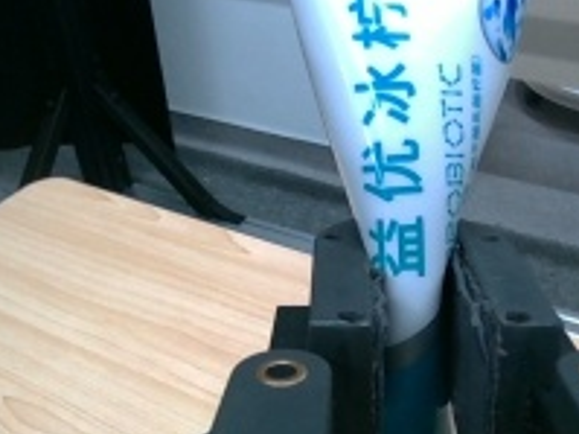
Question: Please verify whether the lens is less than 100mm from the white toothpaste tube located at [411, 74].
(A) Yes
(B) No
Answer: A

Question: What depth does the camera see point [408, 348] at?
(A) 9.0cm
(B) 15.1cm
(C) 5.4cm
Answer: A

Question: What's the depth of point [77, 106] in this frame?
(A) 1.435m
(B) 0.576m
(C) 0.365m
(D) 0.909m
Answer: A

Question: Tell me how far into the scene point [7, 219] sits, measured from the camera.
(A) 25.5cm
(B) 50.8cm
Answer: B

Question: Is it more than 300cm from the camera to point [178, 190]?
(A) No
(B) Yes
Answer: A

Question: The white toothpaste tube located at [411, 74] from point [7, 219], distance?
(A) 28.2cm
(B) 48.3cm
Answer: B

